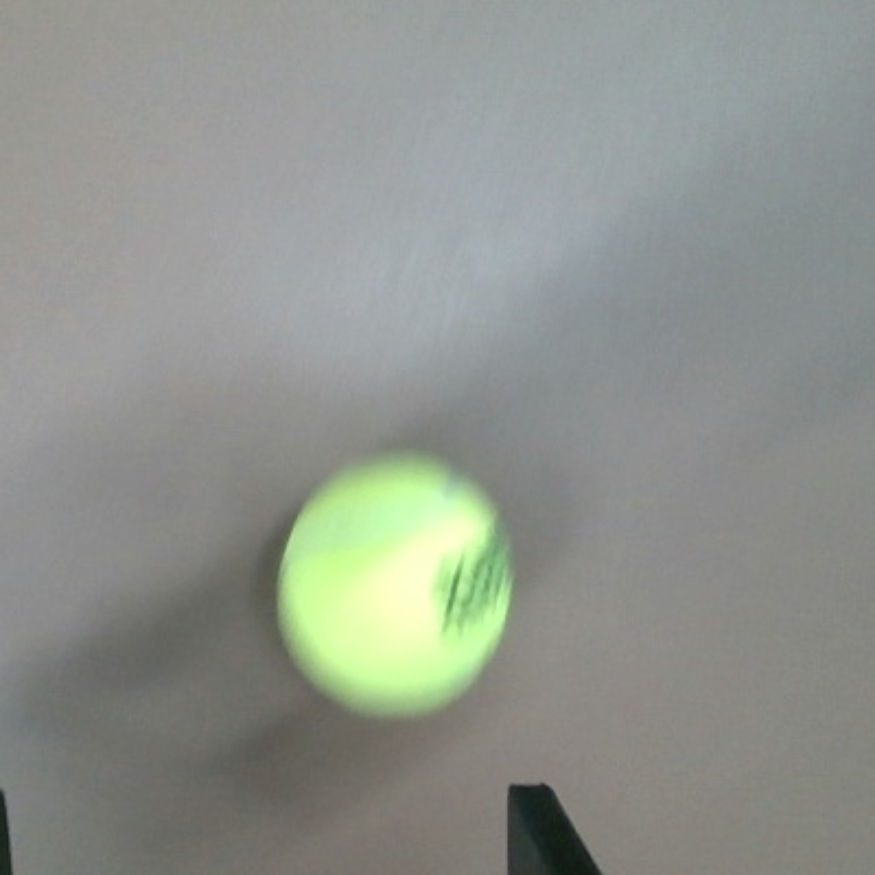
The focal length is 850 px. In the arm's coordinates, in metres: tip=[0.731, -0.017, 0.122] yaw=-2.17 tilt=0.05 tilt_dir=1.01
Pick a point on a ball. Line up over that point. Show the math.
Ball: at (397, 585)
Going straight down, the gripper lands at: (291, 662)
Error right in the picture ≈ 0.030 m
Error up in the picture ≈ 0.027 m
Picture right, in the arm's axes = (cos(yaw), sin(yaw)) = (cos(-2.17), sin(-2.17)) = (-0.564, -0.826)
Picture up, in the arm's axes = (-sin(yaw), cos(yaw)) = (0.826, -0.564)
Move = error right × picture right + error up × picture up = 0.030 × (-0.564, -0.826) + 0.027 × (0.826, -0.564) = (0.005, -0.040) m
New position = tip + move = (0.731, -0.017) + (0.005, -0.040) = (0.736, -0.057) m
Length of the move = √(0.005² + (-0.040)²) = 0.040 m
Lined up already (within 0.02 m)? 0.040 ≥ 0.02, so no
